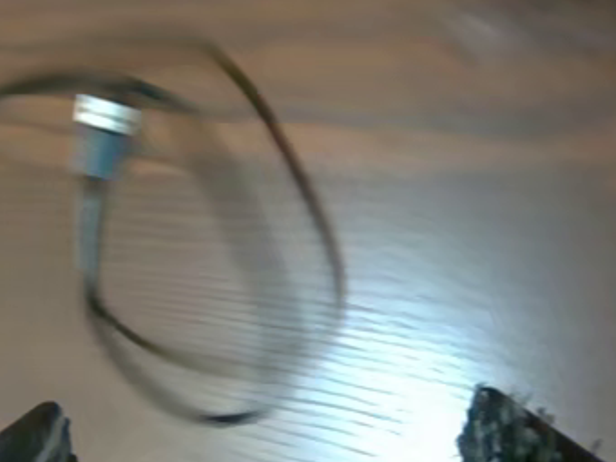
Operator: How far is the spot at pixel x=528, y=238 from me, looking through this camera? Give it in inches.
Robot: 7.1 in or so.
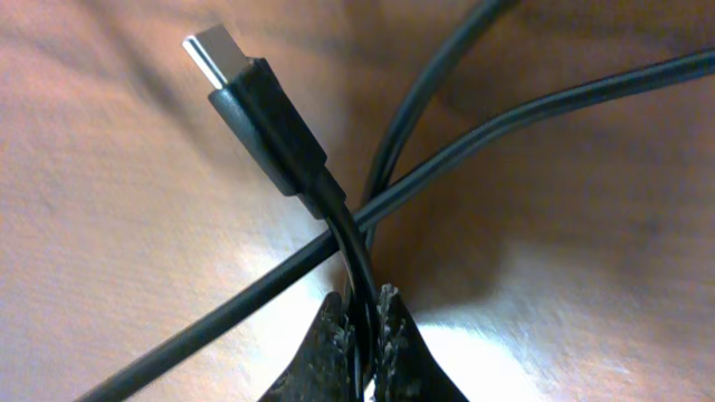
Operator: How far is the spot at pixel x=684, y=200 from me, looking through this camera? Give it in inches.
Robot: 2.9 in or so.
